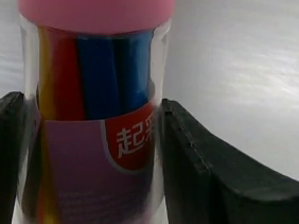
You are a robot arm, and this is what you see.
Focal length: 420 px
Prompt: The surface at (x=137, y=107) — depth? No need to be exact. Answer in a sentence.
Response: The surface at (x=137, y=107) has a depth from the camera of 0.12 m.

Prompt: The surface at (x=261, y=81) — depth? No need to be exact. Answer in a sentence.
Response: The surface at (x=261, y=81) has a depth from the camera of 0.21 m.

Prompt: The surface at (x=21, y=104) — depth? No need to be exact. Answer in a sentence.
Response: The surface at (x=21, y=104) has a depth from the camera of 0.14 m.

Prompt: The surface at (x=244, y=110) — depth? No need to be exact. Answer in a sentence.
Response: The surface at (x=244, y=110) has a depth from the camera of 0.21 m.

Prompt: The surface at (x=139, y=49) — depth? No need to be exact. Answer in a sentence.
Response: The surface at (x=139, y=49) has a depth from the camera of 0.12 m.

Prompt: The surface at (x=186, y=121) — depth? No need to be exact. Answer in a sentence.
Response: The surface at (x=186, y=121) has a depth from the camera of 0.12 m.

